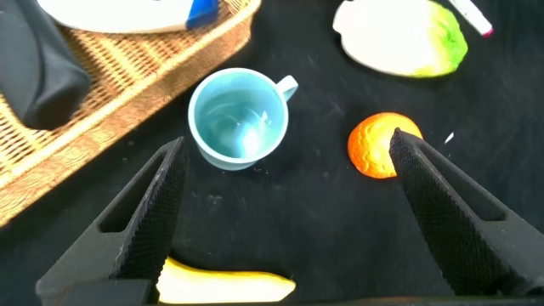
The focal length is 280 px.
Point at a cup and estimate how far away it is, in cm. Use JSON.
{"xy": [239, 113], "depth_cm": 29.9}
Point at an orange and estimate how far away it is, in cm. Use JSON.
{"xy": [371, 135], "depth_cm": 28.3}
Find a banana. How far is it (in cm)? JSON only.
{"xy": [188, 285], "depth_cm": 24.8}
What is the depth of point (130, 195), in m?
0.085
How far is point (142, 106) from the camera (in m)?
0.266
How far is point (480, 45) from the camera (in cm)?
41.5
